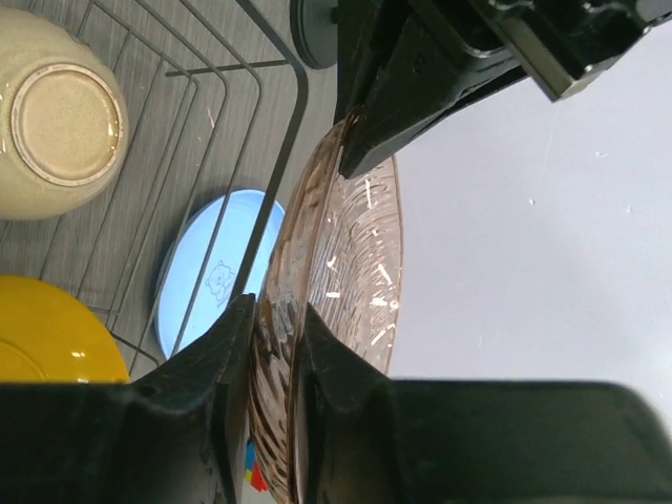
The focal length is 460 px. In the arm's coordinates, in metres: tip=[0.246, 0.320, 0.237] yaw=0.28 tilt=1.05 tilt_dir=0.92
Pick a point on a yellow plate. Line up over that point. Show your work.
Yellow plate: pixel (34, 338)
Going straight down, the gripper lands at: (16, 222)
Error right in the picture ≈ -0.017 m (measured parallel to the ground, though from here the point appears right of the landing spot)
Error up in the picture ≈ -0.051 m
Picture right, in the arm's axes = (cos(yaw), sin(yaw)) = (cos(0.28), sin(0.28)) = (0.961, 0.276)
Picture up, in the arm's axes = (-sin(yaw), cos(yaw)) = (-0.276, 0.961)
Move = error right · picture right + error up · picture up = -0.017 · (0.961, 0.276) + (-0.051) · (-0.276, 0.961) = (-0.002, -0.054) m
New position = tip + move = (0.246, 0.320) + (-0.002, -0.054) = (0.244, 0.266) m
Length of the move = √((-0.002)² + (-0.054)²) = 0.054 m
Lined up before the move (within 0.02 m)? 0.054 ≥ 0.02, so no
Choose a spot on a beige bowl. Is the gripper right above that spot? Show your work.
Beige bowl: pixel (3, 104)
Going straight down, the gripper lands at: (16, 222)
Error right in the picture ≈ -0.011 m
Error up in the picture ≈ 0.060 m
Picture right, in the arm's axes = (cos(yaw), sin(yaw)) = (cos(0.28), sin(0.28)) = (0.961, 0.276)
Picture up, in the arm's axes = (-sin(yaw), cos(yaw)) = (-0.276, 0.961)
Move = error right · picture right + error up · picture up = -0.011 · (0.961, 0.276) + 0.060 · (-0.276, 0.961) = (-0.027, 0.055) m
New position = tip + move = (0.246, 0.320) + (-0.027, 0.055) = (0.219, 0.375) m
Length of the move = √((-0.027)² + 0.055²) = 0.061 m
Lined up (within 0.02 m)? 0.061 ≥ 0.02, so no
